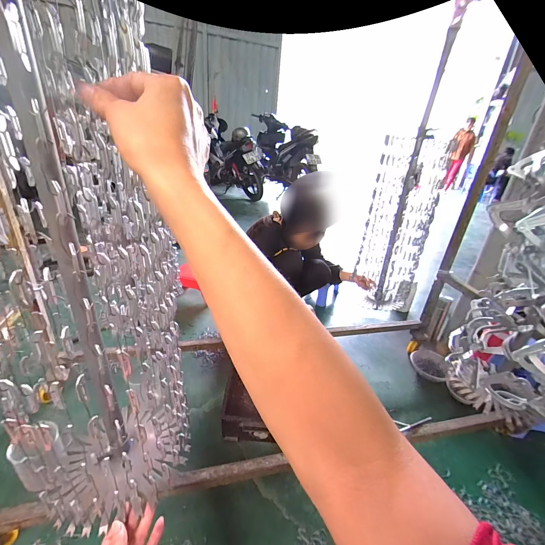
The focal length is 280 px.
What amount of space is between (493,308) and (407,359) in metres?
0.730

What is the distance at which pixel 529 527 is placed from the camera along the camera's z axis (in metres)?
0.773

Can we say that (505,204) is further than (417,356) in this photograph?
No

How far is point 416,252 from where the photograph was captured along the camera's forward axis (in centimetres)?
101.7

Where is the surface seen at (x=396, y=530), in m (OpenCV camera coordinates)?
(0.063, 0.131, 0.143)

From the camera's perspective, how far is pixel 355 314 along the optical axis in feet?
6.085

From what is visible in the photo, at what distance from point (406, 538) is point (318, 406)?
7.1 centimetres

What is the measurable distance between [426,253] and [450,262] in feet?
3.732

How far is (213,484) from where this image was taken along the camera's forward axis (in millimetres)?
650

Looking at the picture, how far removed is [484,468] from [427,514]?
1.085m

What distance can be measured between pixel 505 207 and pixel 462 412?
33.92 inches

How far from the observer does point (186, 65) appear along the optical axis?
1.991m

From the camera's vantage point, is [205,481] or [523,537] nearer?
[205,481]

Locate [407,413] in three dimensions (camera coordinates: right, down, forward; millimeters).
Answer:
(527, 553, 1109)

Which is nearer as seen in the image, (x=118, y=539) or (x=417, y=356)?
(x=118, y=539)

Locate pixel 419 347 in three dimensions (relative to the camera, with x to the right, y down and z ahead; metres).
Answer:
(0.703, 0.360, 1.354)

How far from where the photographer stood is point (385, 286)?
1.094m

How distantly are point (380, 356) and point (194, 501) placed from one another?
1.017m

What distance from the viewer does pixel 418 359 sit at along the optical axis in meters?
1.297

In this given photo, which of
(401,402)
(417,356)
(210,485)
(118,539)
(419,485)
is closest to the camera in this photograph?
(419,485)

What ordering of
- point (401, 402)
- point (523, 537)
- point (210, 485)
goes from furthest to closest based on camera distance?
point (401, 402) → point (523, 537) → point (210, 485)

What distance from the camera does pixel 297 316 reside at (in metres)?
0.184

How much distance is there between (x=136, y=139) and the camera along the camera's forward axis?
7.17 inches
